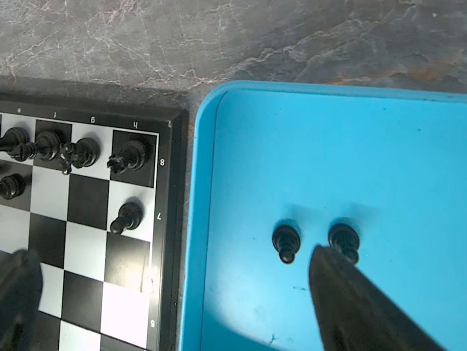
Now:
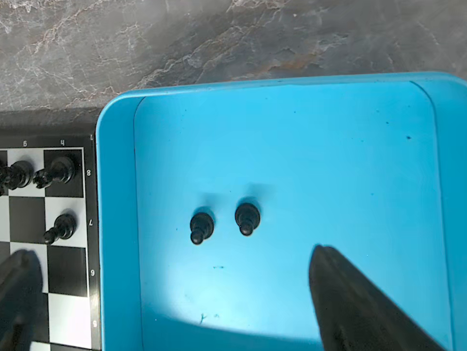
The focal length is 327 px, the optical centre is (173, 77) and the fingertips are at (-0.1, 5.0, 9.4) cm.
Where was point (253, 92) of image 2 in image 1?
[377, 102]
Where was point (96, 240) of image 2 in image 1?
[167, 237]
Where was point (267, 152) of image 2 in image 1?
[377, 171]
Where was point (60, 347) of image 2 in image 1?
[112, 340]
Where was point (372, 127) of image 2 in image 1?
out of view
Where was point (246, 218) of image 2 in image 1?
[348, 243]
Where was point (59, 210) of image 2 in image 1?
[125, 197]
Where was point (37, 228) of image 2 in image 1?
[98, 212]
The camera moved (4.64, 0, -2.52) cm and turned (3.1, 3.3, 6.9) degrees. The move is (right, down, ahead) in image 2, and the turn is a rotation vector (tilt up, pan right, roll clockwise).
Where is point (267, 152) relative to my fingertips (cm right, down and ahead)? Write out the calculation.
Match in image 1: (377, 171)
Lens distortion: small
With the camera's turn undone = (377, 171) rotated by (-3.1, -3.3, -6.9) degrees = (365, 163)
Disparity in x = 365 - 267 = 98 px
Pixels from centre = 365 - 173 = 192 px
Depth = (focal length * move right - pixels from centre * move ahead) / disparity = (327 * 4.64 - 192 * (-2.52)) / 98 = (1517.28 - (-483.84)) / 98 = 2001.12 / 98 = 20.4 cm
Right of the camera: about 5.9 cm
Down from the camera: about 4.4 cm
From the fingertips = (right, down, depth) - fingertips = (5.9, 4.4, 20.4) - (-0.1, 5.0, 9.4) = (6.0, -0.6, 11.0) cm
Between the fingers? no
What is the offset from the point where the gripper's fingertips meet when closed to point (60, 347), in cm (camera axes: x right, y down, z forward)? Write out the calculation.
Match in image 1: (112, 340)
Lens distortion: small
With the camera's turn undone = (112, 340) rotated by (-3.1, -3.3, -6.9) degrees = (124, 380)
Disparity in x = 124 - 60 = 64 px
Pixels from centre = 124 - 173 = -49 px
Depth = (focal length * move right - pixels from centre * move ahead) / disparity = (327 * 4.64 - (-49) * (-2.52)) / 64 = (1517.28 - 123.48) / 64 = 1393.8 / 64 = 21.8 cm
Right of the camera: about -7.5 cm
Down from the camera: about 16.8 cm
From the fingertips = (right, down, depth) - fingertips = (-7.5, 16.8, 21.8) - (-0.1, 5.0, 9.4) = (-7.4, 11.8, 12.4) cm
Between the fingers? no
